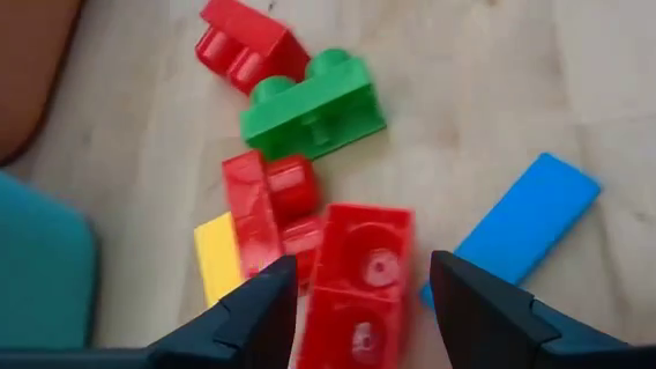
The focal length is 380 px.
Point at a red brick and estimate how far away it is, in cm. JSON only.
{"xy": [359, 297], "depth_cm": 12.5}
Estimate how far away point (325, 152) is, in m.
0.19
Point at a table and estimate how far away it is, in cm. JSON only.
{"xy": [509, 69], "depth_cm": 17.3}
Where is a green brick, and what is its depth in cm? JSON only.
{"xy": [314, 106], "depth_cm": 16.3}
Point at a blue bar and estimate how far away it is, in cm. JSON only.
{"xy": [520, 220], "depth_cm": 13.8}
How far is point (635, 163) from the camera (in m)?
0.14
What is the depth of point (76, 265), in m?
0.20
